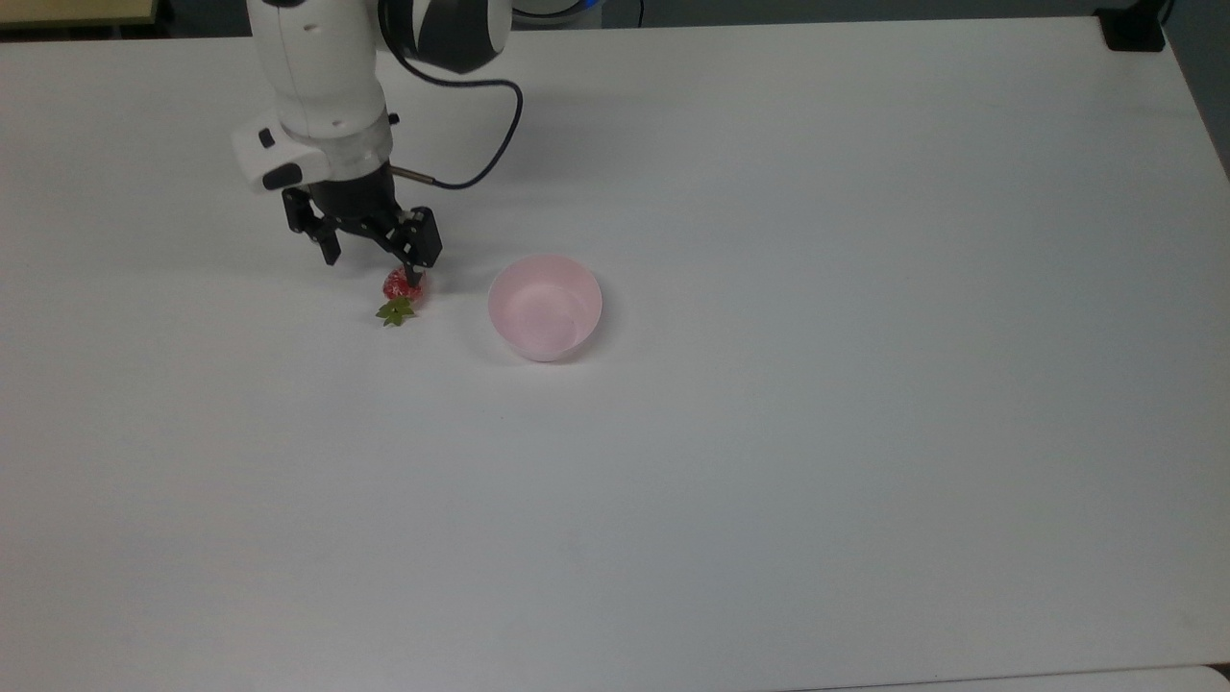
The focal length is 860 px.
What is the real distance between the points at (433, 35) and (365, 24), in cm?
5.7
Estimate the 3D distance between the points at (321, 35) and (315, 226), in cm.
27.6
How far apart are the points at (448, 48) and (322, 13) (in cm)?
11.0
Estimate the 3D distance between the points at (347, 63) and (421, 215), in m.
0.19
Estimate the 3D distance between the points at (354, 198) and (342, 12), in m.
0.18
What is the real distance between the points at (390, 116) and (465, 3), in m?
0.14
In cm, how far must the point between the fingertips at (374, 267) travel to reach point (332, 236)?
5.2
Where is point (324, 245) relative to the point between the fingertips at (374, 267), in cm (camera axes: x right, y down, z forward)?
-4.3, -2.0, -2.7
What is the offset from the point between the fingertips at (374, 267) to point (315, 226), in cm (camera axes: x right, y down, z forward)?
-4.8, -3.8, -3.9
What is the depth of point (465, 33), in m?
0.68
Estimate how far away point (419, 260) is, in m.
0.85
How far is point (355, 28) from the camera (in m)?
0.63
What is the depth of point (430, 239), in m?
0.82
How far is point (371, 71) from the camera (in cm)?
67.1
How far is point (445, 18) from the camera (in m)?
0.67
